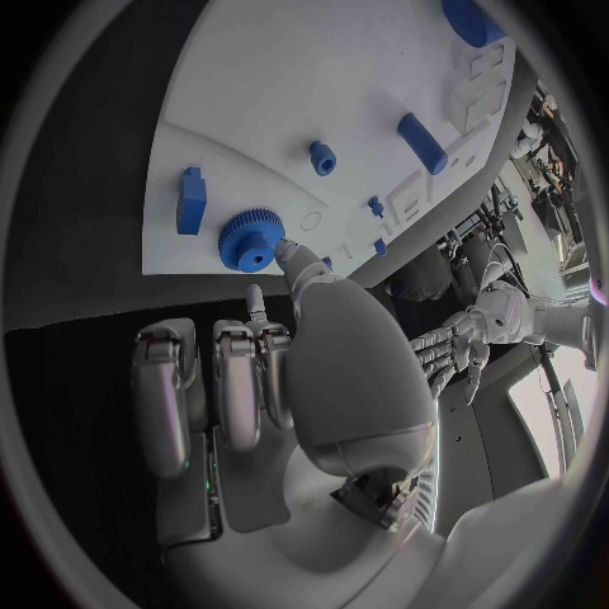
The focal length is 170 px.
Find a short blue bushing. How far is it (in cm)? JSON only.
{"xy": [322, 159], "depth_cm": 7.4}
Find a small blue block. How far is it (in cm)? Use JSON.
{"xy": [192, 201], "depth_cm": 6.5}
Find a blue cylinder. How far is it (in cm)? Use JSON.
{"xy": [421, 142], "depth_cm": 7.2}
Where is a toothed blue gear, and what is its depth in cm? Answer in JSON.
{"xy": [249, 240], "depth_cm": 12.2}
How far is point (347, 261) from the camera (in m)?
0.30
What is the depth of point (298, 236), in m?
0.17
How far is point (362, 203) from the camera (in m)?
0.17
